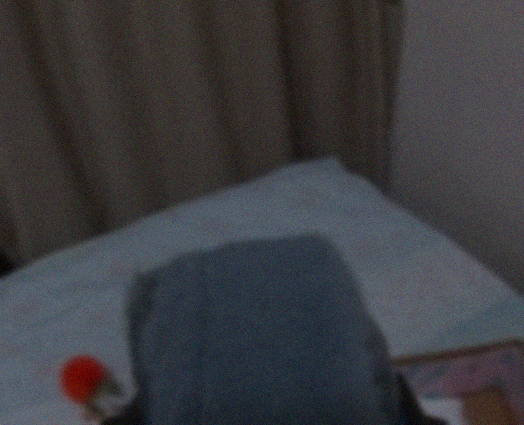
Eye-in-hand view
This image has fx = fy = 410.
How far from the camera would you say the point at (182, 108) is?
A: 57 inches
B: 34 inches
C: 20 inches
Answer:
B
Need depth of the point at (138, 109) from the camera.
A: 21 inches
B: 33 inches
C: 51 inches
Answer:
B
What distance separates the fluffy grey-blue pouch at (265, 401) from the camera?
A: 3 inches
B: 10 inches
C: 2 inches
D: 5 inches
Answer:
A
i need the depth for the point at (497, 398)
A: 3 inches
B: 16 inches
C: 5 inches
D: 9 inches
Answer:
B
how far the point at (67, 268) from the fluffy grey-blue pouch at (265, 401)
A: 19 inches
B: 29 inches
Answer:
B
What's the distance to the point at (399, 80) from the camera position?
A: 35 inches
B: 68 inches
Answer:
A
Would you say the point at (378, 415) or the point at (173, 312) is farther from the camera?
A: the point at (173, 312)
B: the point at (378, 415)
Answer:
A
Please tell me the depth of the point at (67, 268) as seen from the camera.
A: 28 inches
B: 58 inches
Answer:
A
